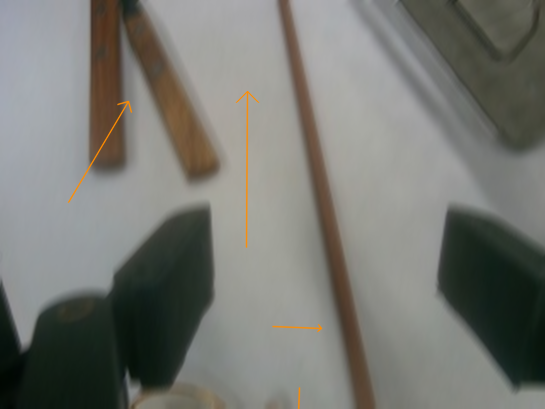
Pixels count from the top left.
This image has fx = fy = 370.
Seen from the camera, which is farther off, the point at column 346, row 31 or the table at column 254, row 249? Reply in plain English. The point at column 346, row 31 is further.
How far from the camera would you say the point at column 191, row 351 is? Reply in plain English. I'd estimate 6 inches.
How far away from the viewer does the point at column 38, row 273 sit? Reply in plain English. Somewhere near 7 inches.
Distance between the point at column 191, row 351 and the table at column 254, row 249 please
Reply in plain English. Estimated: 2 inches.
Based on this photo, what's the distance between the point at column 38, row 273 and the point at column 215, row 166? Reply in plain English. About 4 inches.
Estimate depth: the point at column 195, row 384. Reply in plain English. Its depth is about 6 inches.
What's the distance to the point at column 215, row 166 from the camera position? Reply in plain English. I'd say 7 inches.
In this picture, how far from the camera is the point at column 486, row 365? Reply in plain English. Looks like 6 inches.
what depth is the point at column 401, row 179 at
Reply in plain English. Looks like 7 inches.
